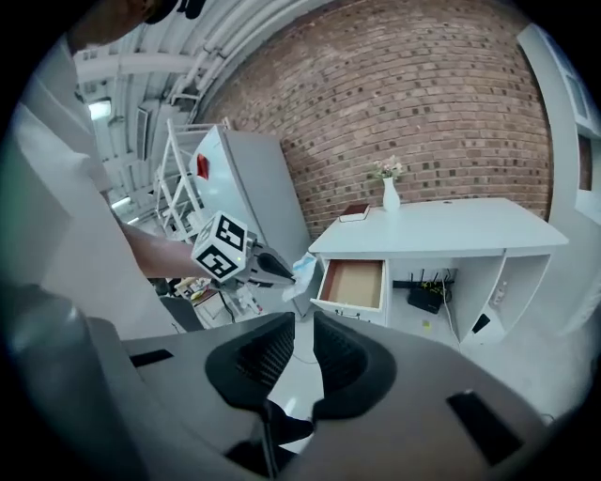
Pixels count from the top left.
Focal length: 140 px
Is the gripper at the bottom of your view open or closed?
The gripper is open, with a gap between its two black fingers.
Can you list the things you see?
White desk, drawer, vase with flowers, book, brick wall, white cabinet
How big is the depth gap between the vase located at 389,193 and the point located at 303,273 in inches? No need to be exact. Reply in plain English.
Just about 20 inches.
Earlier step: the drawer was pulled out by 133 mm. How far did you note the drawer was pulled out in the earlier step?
133 mm
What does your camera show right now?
A white desk with an open drawer stands against a brick wall, while a second gripper with a marker cube holds a pale blue and white item near the drawer.
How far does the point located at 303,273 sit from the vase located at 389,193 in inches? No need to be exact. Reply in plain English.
Estimated: 33 inches.
